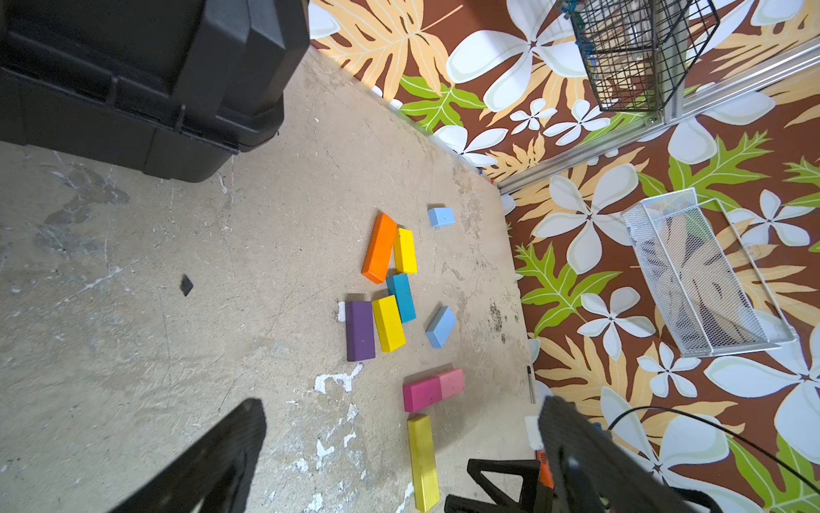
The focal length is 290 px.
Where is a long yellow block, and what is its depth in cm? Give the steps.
Location: (402, 244)
Endpoints: (402, 228), (407, 273)
Size in pixels = √((407 − 402)² + (273 − 228)²) = 45 px
Actual size ≈ 6.1 cm
Depth = focal length × actual size / size in pixels = 290 × 6.1 / 45 = 39.3 cm
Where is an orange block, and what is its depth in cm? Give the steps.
Location: (377, 260)
Endpoints: (372, 281), (389, 217)
Size in pixels = √((389 − 372)² + (281 − 217)²) = 66 px
Actual size ≈ 9.0 cm
Depth = focal length × actual size / size in pixels = 290 × 9.0 / 66 = 39.5 cm
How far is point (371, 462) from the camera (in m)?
0.31
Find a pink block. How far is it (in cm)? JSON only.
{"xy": [451, 378], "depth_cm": 41.8}
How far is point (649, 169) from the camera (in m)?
0.65
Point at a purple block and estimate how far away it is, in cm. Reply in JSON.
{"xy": [357, 308], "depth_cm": 32.2}
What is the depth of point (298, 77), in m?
0.36
